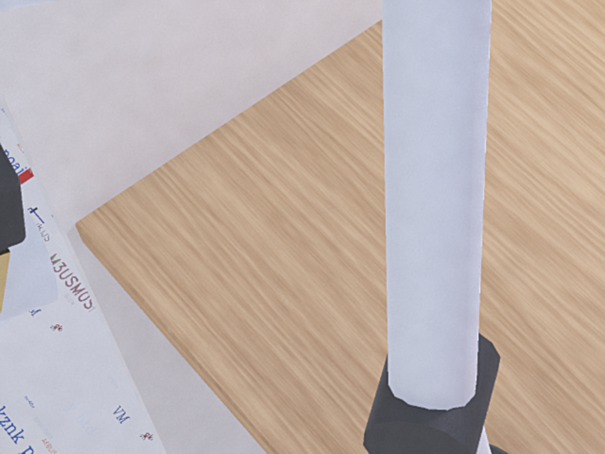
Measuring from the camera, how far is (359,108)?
6.564 ft

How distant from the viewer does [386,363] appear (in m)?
1.607

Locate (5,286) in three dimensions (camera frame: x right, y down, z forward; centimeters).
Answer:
(-19.9, 3.9, 155.8)

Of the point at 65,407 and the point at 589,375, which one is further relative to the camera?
the point at 65,407

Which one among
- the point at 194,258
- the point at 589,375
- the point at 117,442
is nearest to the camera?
the point at 589,375

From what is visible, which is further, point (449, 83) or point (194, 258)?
point (194, 258)

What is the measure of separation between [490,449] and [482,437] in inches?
3.87

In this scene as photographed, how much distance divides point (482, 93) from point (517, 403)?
0.522 meters

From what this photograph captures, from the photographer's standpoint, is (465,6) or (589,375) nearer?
(465,6)

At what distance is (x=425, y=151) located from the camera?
133.0 cm

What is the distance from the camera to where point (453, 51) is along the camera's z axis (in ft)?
4.129

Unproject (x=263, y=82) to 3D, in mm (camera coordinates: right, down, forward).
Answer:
(-34, -125, 2019)

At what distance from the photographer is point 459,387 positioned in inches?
60.84

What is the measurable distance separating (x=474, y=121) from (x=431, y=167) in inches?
1.60

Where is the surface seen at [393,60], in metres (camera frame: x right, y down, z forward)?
(0.050, -0.092, 1.282)

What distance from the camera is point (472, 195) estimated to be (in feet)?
4.517

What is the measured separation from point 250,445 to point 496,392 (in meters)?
0.580

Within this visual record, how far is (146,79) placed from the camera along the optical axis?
1.932 meters

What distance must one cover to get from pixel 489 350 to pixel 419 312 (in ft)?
0.484

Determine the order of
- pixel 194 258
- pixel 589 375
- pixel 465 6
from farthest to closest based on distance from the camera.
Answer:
pixel 194 258, pixel 589 375, pixel 465 6

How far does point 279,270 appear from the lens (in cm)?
190.9

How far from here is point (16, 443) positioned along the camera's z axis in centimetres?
276.4

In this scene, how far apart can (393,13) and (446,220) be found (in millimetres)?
178
